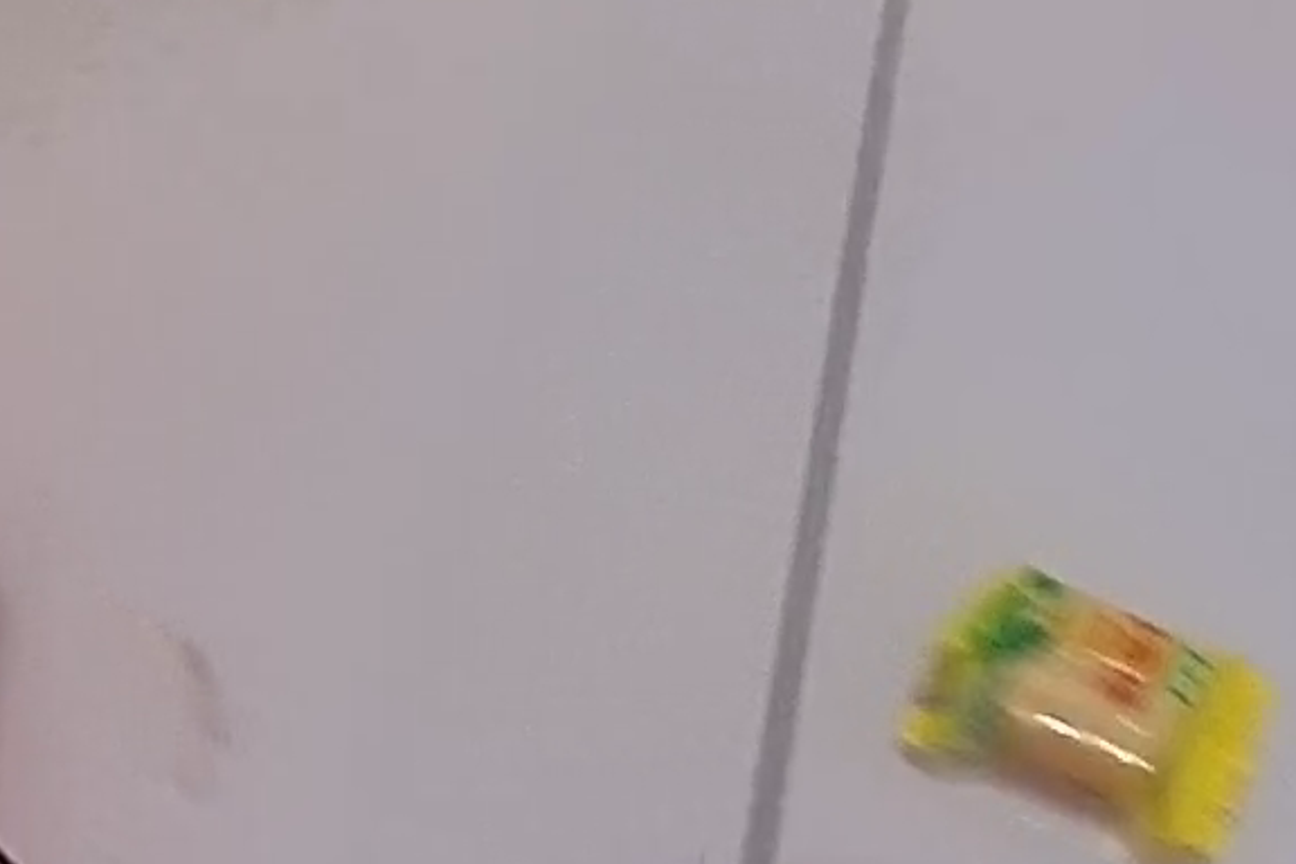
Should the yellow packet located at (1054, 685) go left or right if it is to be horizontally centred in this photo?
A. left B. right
A.
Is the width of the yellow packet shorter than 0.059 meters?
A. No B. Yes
B.
